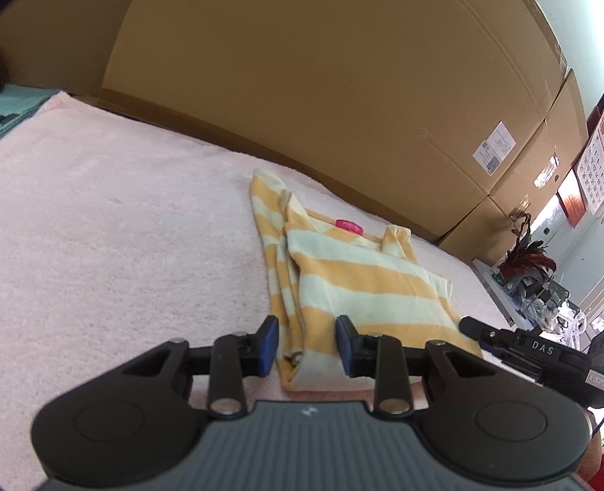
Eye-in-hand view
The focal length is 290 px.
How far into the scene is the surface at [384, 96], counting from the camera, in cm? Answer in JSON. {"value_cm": 34.4}
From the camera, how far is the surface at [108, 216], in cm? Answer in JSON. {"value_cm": 17.3}
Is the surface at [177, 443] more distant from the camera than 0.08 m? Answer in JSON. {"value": false}
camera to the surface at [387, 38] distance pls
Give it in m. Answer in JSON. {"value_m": 0.287}
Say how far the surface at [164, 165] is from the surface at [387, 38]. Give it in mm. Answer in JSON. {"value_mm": 310}
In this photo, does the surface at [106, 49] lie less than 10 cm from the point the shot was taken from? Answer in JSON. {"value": false}
